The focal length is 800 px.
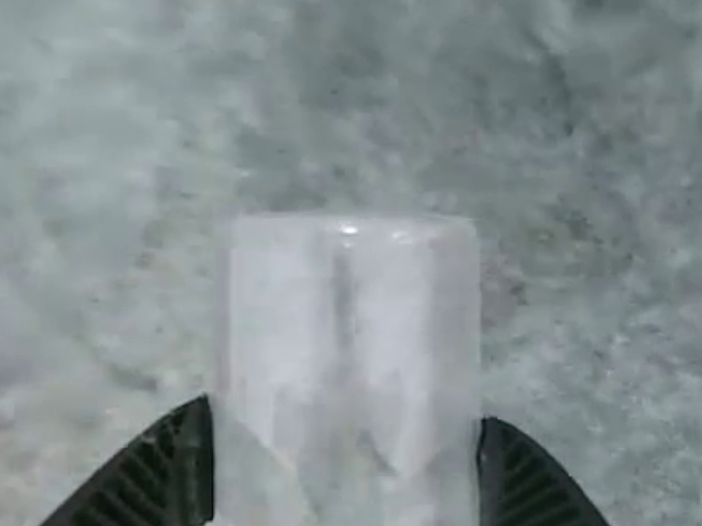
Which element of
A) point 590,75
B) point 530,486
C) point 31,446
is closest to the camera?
point 530,486

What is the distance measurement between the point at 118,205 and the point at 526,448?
95mm

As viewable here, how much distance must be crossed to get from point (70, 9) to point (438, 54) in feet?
0.239

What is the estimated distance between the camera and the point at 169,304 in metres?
0.165

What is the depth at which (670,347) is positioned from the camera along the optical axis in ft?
0.459

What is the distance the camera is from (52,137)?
0.541 ft

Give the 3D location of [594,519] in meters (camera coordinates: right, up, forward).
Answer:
(0.031, -0.033, 0.102)

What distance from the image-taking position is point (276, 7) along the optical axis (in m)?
0.148

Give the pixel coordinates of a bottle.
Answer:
(352, 308)

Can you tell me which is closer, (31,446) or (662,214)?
(662,214)

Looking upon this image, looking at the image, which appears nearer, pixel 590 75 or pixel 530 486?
pixel 530 486

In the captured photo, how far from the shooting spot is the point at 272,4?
14.8 centimetres

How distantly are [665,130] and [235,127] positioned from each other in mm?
76

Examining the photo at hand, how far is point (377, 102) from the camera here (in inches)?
5.73

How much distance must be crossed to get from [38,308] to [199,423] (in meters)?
0.067

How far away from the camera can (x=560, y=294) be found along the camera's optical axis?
0.143 meters

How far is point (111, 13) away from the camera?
0.514ft

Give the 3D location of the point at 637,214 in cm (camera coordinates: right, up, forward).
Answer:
(4.8, 0.8, 13.7)
